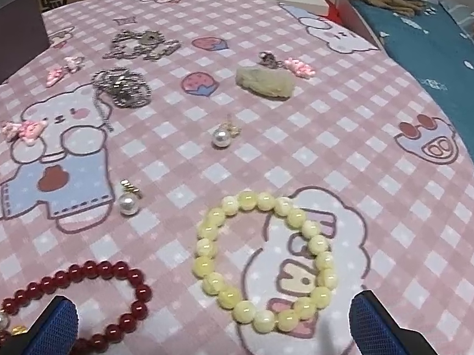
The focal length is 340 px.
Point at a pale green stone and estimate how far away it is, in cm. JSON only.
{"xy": [265, 82], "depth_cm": 22.8}
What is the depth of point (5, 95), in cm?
24.5
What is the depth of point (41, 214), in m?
0.172
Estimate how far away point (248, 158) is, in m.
0.192
